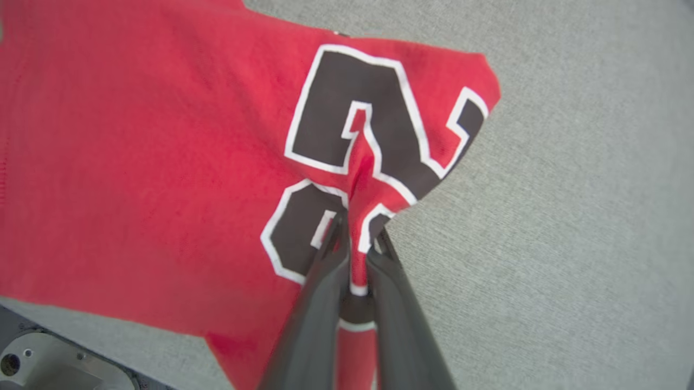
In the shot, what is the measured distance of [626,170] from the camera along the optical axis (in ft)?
0.615

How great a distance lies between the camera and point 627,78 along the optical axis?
7.67 inches

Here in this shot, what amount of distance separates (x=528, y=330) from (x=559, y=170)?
0.109 m

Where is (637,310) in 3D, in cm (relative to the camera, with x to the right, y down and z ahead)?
(22.0, 8.8, 18.7)

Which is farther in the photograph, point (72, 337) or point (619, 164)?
point (619, 164)

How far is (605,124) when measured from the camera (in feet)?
0.609

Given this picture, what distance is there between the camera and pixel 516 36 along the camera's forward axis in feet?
0.576

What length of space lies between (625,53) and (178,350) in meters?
0.382

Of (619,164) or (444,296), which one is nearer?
(444,296)

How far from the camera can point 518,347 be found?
0.560ft

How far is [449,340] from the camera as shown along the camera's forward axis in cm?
16.4

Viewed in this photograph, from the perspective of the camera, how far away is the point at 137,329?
0.146m

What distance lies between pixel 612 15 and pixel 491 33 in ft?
0.419

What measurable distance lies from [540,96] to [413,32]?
0.098 m

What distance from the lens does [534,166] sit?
17.2cm

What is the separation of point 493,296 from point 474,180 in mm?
75

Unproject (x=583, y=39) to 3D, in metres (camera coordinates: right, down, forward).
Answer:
(0.178, -0.115, 0.188)

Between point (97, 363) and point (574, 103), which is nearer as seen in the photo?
point (97, 363)

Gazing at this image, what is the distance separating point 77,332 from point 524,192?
284mm

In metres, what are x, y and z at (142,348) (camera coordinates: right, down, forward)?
(-0.117, 0.089, 0.148)

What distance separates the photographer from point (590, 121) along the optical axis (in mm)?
183
